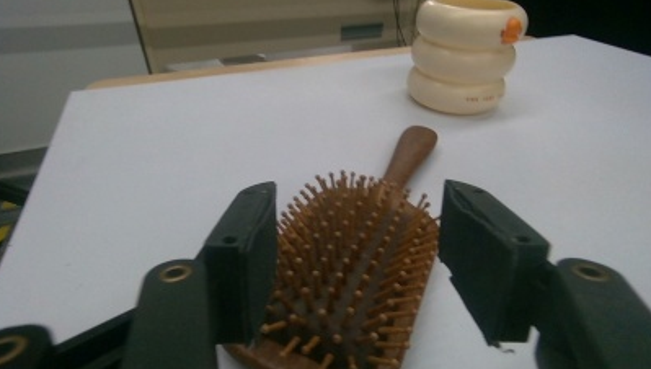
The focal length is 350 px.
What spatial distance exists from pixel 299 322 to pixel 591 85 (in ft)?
1.641

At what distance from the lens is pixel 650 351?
49 millimetres

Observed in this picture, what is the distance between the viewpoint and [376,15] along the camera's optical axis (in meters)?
1.578

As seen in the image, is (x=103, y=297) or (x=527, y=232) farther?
(x=103, y=297)

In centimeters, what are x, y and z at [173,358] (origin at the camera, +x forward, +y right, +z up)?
(4.8, -2.1, -2.4)

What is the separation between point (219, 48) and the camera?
54.99 inches

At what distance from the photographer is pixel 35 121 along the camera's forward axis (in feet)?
4.047

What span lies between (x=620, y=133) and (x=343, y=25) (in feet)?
4.536

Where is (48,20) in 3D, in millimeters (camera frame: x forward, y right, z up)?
(1102, -875, 518)

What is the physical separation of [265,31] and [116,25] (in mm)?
531

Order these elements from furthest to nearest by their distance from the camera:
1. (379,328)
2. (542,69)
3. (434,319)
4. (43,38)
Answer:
(43,38)
(542,69)
(434,319)
(379,328)

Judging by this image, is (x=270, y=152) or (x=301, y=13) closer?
(x=270, y=152)

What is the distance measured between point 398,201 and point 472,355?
80 millimetres

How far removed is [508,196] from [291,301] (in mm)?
193

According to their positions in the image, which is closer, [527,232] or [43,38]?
[527,232]

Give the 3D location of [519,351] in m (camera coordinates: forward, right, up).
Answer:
(0.162, 0.090, -0.077)

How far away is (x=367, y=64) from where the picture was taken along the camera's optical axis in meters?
0.488

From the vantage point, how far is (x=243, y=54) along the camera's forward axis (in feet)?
4.758

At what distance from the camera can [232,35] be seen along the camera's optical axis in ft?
4.549

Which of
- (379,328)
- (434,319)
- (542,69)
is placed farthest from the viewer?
(542,69)

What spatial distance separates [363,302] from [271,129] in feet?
0.714

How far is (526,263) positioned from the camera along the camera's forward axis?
7.0cm

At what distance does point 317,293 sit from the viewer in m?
0.143
